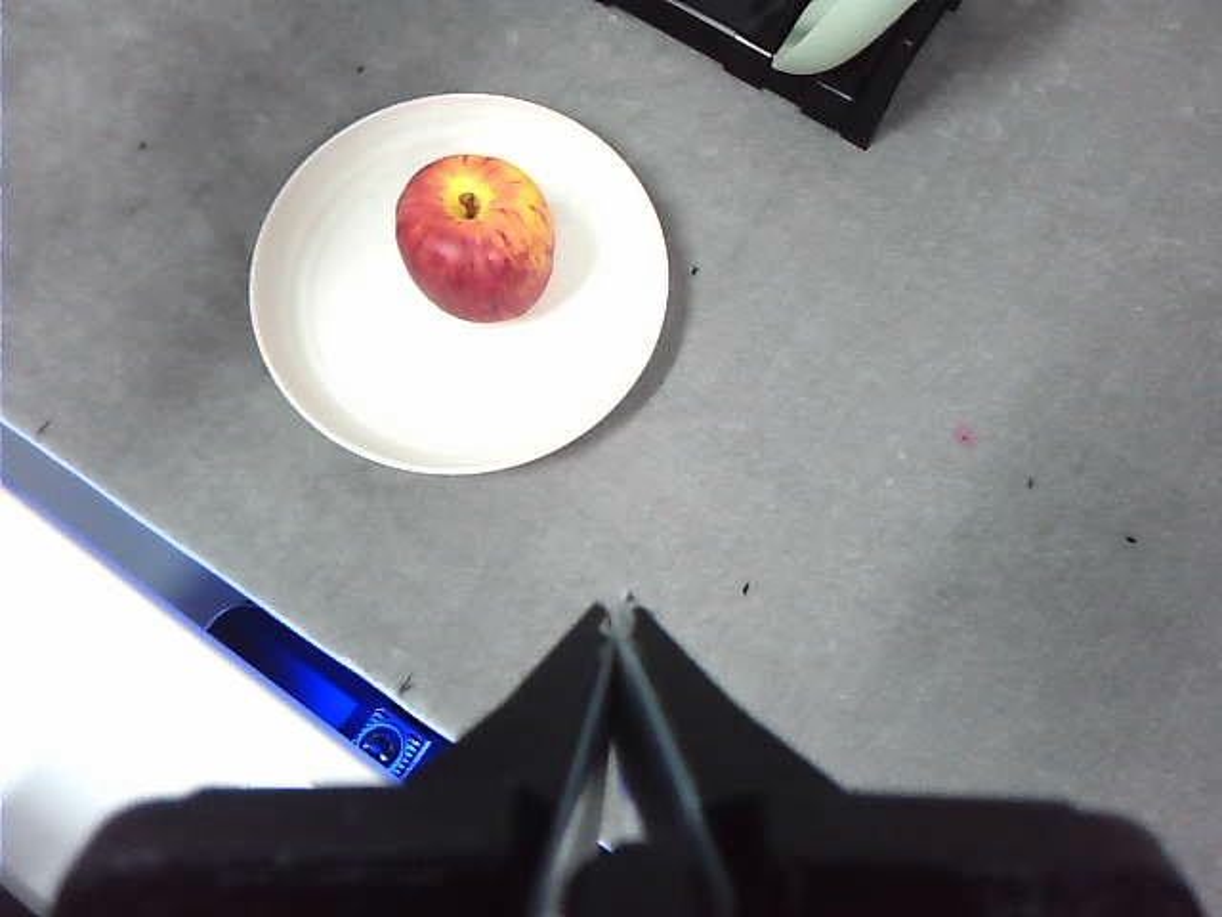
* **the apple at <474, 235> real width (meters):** 0.07
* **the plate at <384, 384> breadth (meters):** 0.20
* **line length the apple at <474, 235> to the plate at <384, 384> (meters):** 0.10
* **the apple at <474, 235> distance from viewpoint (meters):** 0.37
